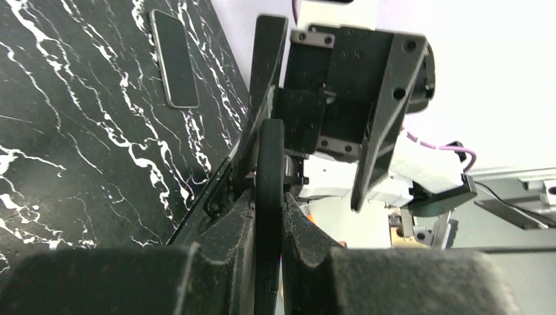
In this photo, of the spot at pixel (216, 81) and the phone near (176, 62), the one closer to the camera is the phone near (176, 62).
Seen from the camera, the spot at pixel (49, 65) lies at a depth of 278 mm.
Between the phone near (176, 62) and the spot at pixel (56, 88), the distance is 198 mm.
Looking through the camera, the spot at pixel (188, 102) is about 467 mm away.
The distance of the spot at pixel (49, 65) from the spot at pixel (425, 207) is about 542 mm.
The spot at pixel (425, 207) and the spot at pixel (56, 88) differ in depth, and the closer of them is the spot at pixel (56, 88).
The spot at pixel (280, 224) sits 123 mm from the camera.
